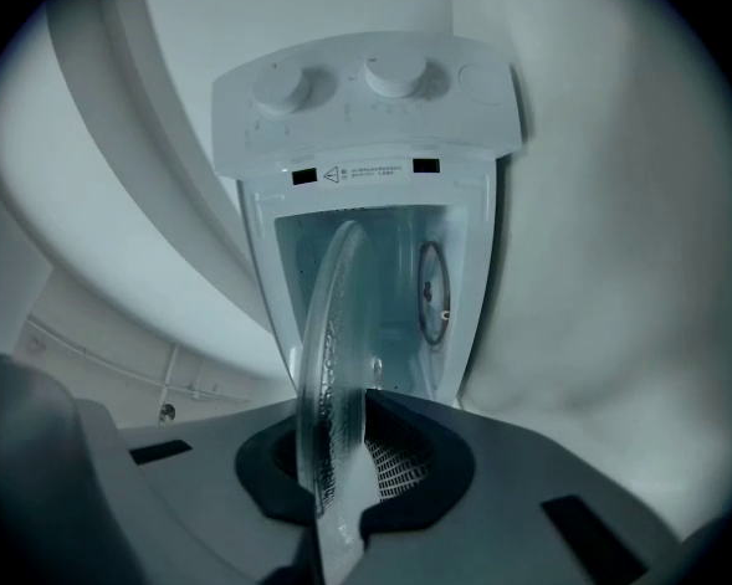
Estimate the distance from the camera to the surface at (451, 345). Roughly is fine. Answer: Somewhere near 214 mm.
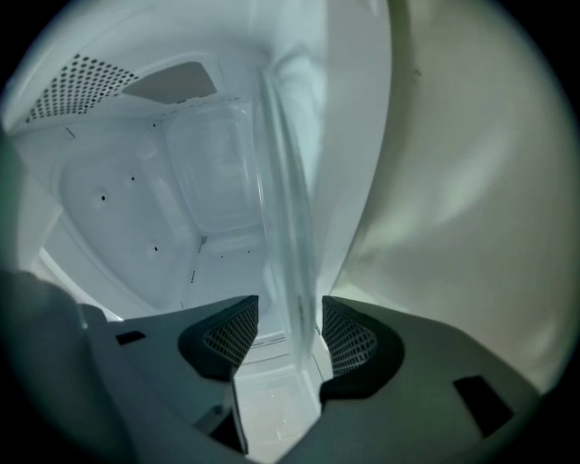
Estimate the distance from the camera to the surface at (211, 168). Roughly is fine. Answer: Somewhere near 238 mm.
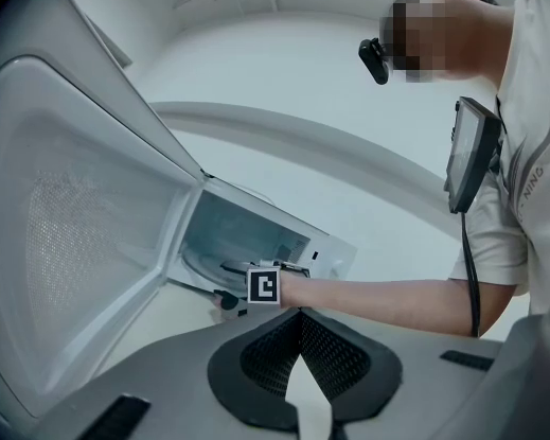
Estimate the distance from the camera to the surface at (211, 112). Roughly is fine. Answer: Somewhere near 959 mm.
